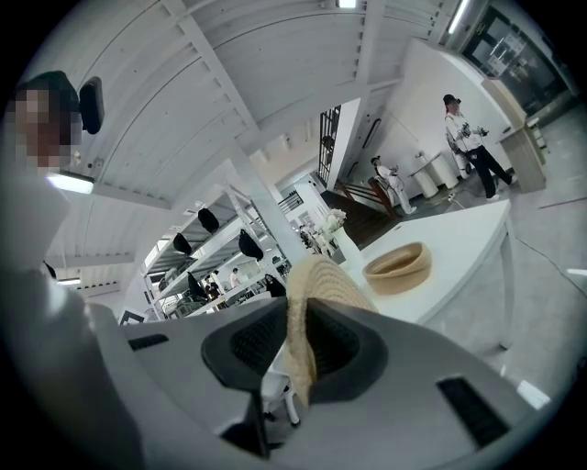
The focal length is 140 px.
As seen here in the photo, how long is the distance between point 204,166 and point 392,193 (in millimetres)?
4007

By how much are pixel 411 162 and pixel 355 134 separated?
1.681 metres

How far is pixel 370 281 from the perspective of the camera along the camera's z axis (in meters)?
0.401

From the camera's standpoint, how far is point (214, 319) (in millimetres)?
60

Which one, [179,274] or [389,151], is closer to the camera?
[179,274]

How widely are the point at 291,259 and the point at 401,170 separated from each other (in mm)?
4166

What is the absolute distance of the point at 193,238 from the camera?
5.129 ft

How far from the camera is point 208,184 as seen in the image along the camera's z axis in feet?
6.427

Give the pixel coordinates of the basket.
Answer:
(397, 267)

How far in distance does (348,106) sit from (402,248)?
10.998 ft

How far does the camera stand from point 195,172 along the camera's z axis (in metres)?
1.835

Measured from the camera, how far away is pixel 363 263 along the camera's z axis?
27.77 inches

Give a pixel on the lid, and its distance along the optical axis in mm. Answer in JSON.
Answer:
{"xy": [298, 321], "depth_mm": 99}

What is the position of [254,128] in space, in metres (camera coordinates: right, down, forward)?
(-0.615, -1.459, 1.644)

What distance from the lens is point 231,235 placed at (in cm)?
114.8

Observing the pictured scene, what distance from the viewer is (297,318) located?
100mm

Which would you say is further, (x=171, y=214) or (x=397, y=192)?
(x=397, y=192)

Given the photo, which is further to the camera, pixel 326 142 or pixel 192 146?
pixel 326 142

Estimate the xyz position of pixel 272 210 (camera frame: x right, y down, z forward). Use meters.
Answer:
(-0.294, -0.250, 1.595)
